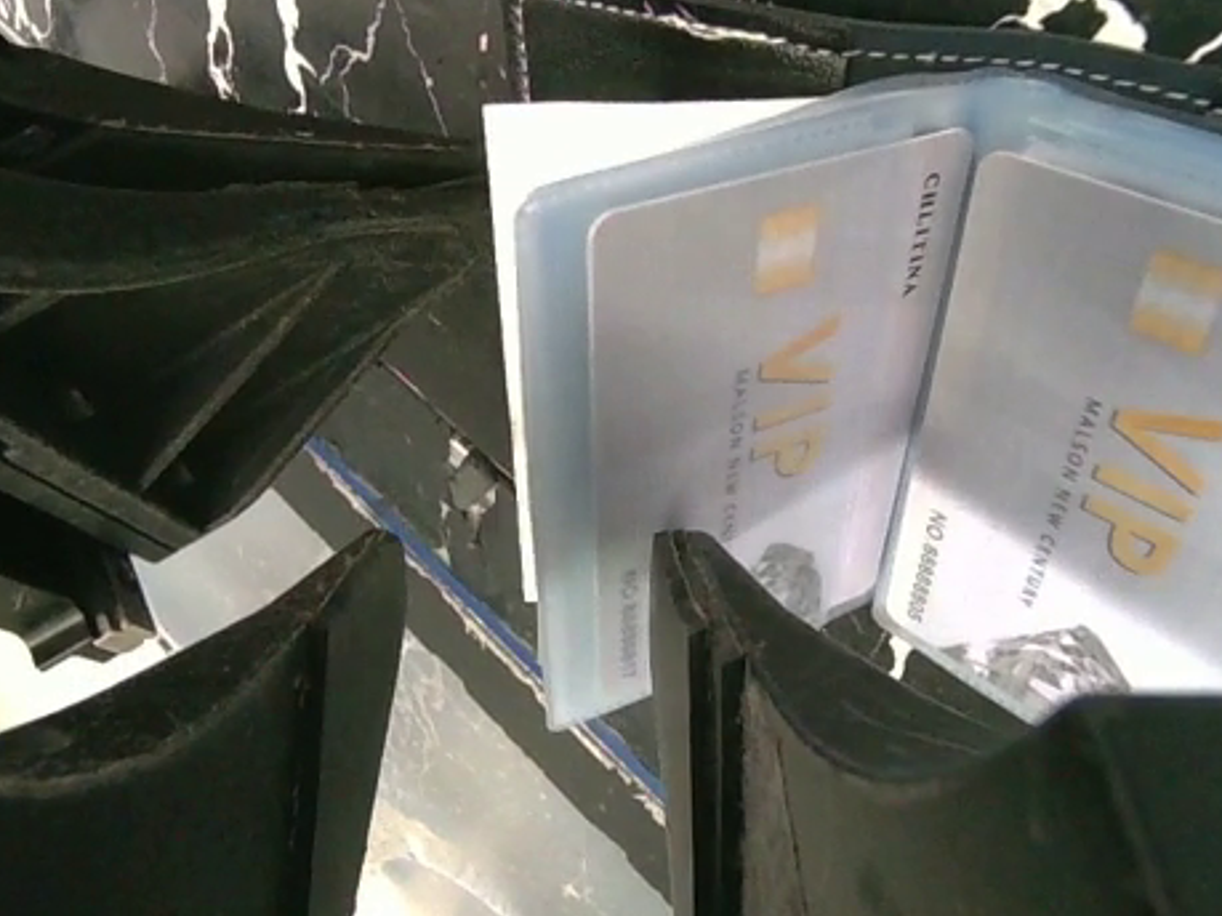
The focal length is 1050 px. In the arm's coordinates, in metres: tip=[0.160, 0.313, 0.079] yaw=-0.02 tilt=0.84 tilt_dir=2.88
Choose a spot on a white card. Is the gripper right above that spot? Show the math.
White card: pixel (555, 142)
Going straight down, the gripper lands at: (798, 361)
Error right in the picture ≈ -0.009 m
Error up in the picture ≈ 0.054 m
Picture right, in the arm's axes = (cos(yaw), sin(yaw)) = (cos(-0.02), sin(-0.02)) = (1.000, -0.020)
Picture up, in the arm's axes = (-sin(yaw), cos(yaw)) = (0.020, 1.000)
Move = error right × picture right + error up × picture up = -0.009 × (1.000, -0.020) + 0.054 × (0.020, 1.000) = (-0.008, 0.054) m
Target = tip + move = (0.160, 0.313) + (-0.008, 0.054) = (0.152, 0.367) m
Length of the move = √((-0.008)² + 0.054²) = 0.055 m
Lined up (within 0.02 m)? 0.055 ≥ 0.02, so no
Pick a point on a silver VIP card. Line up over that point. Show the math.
Silver VIP card: pixel (1175, 435)
Going straight down, the gripper lands at: (798, 361)
Error right in the picture ≈ 0.061 m
Error up in the picture ≈ 0.029 m, ignoring height (the point only appears below the landing spot because of the viewpoint)
Picture right, in the arm's axes = (cos(yaw), sin(yaw)) = (cos(-0.02), sin(-0.02)) = (1.000, -0.020)
Picture up, in the arm's axes = (-sin(yaw), cos(yaw)) = (0.020, 1.000)
Move = error right × picture right + error up × picture up = 0.061 × (1.000, -0.020) + 0.029 × (0.020, 1.000) = (0.062, 0.028) m
Target = tip + move = (0.160, 0.313) + (0.062, 0.028) = (0.222, 0.341) m
Length of the move = √(0.062² + 0.028²) = 0.068 m
Lined up to begin with (within 0.02 m)? 0.068 ≥ 0.02, so no
